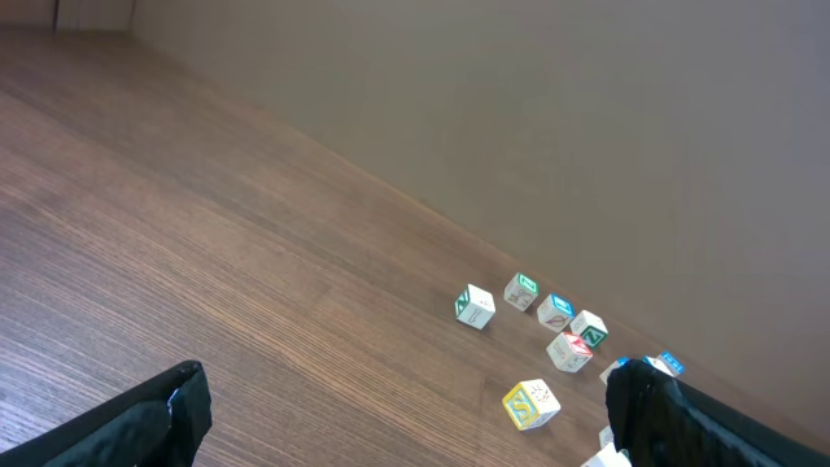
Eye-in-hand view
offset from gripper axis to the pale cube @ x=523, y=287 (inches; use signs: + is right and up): 5.0, -8.3
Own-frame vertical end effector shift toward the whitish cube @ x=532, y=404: down
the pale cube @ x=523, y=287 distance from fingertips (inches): 17.2
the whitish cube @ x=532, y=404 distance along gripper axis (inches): 7.1
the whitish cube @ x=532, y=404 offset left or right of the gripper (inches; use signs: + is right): 3.8
